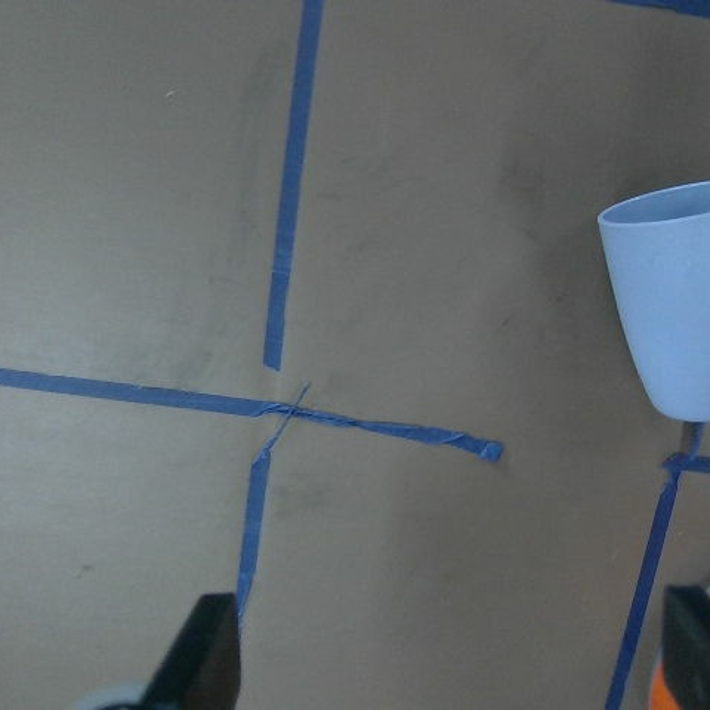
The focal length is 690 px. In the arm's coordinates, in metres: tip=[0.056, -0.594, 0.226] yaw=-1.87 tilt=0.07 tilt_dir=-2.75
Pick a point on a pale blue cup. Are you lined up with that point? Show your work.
Pale blue cup: at (690, 247)
Spot straight below the gripper: (401, 396)
Error right in the picture: about 0.126 m
Error up in the picture: about 0.079 m
Picture right, in the arm's axes = (cos(yaw), sin(yaw)) = (cos(-1.87), sin(-1.87)) = (-0.295, -0.956)
Picture up, in the arm's axes = (-sin(yaw), cos(yaw)) = (0.956, -0.295)
Move = error right * picture right + error up * picture up = 0.126 * (-0.295, -0.956) + 0.079 * (0.956, -0.295) = (0.038, -0.144) m
Goal = tip + move = (0.056, -0.594) + (0.038, -0.144) = (0.094, -0.738) m
Length of the move = sqrt(0.038^2 + (-0.144)^2) = 0.149 m
Lined up (within 0.02 m)? 0.149 >= 0.02, so no
